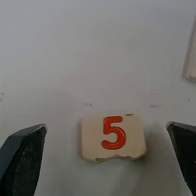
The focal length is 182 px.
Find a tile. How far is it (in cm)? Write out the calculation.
Position in the image: (114, 138)
Opposite edges: (81, 140), (143, 135)
Size in the image = sqrt((143 - 81)^2 + (140 - 135)^2) = 62 px
Real size ≈ 3.6 cm
Depth = focal length * real size / size in the image = 182 * 3.6 / 62 = 10.6 cm
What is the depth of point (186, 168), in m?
0.083
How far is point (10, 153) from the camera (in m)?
0.066
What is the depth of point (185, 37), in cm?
15.2
